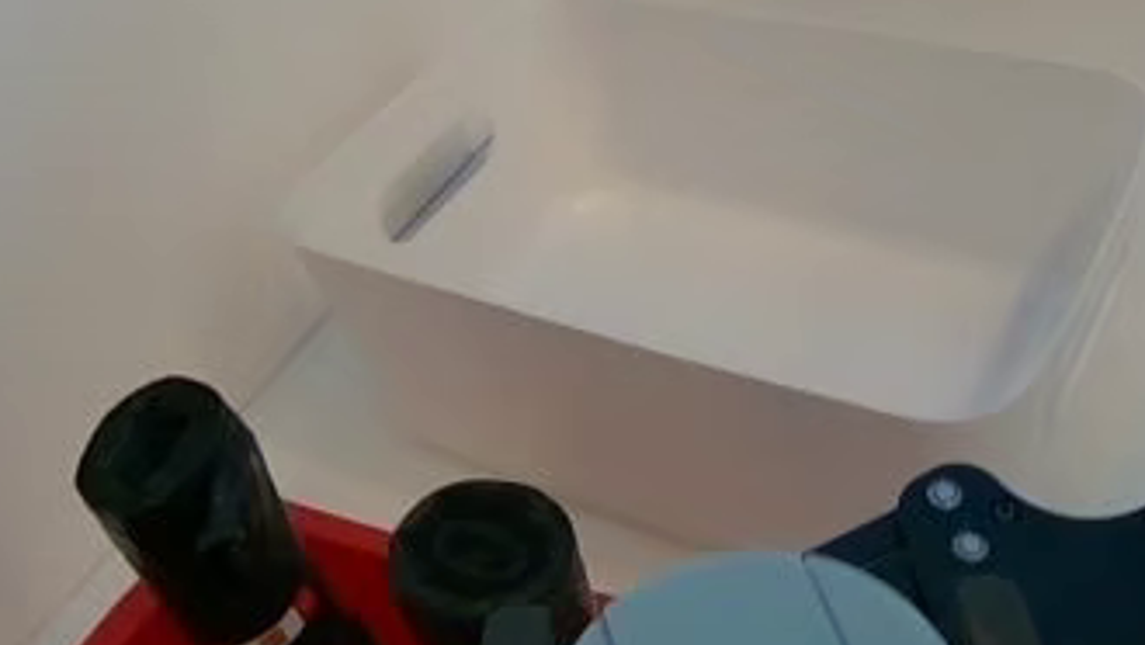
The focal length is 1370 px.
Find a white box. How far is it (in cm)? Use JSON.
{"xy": [706, 272], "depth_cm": 63.9}
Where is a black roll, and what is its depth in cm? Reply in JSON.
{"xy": [175, 480], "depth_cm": 36.1}
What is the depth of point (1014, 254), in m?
0.593
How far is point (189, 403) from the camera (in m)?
0.379
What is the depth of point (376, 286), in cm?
50.2
